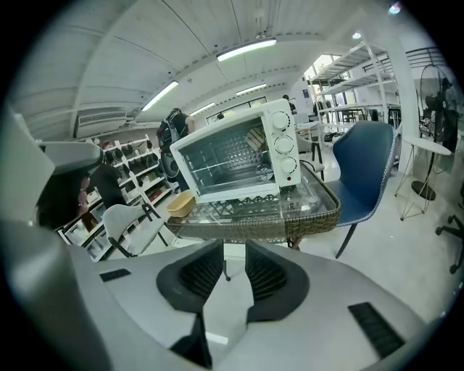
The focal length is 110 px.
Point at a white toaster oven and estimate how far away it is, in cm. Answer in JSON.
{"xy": [245, 155], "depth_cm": 57.2}
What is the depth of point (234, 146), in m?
0.564
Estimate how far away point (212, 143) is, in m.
0.580
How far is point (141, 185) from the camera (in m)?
2.283
